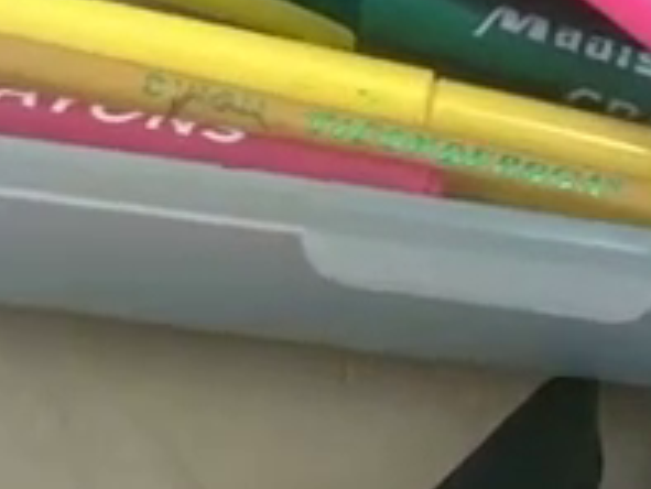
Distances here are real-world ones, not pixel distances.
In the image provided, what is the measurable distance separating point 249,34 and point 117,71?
12mm

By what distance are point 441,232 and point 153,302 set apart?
0.102 ft

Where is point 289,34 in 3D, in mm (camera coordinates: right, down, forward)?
(-3, -21, 111)

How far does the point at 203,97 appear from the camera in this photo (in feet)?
0.339

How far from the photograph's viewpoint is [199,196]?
0.089 metres

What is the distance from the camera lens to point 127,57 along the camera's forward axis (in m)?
0.105

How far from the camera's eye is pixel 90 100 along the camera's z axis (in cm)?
10.4

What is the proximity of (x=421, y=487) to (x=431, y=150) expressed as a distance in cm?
3.3

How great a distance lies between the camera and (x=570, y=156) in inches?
3.92

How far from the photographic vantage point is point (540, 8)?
10.3 cm

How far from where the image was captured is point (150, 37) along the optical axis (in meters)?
0.105

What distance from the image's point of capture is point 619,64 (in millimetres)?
100

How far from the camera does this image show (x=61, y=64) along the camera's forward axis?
0.341ft

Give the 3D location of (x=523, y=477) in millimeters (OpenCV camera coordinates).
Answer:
(15, 18, 80)

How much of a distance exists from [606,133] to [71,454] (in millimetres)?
59

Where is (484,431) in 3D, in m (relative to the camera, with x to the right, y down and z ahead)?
(0.016, 0.019, 0.107)
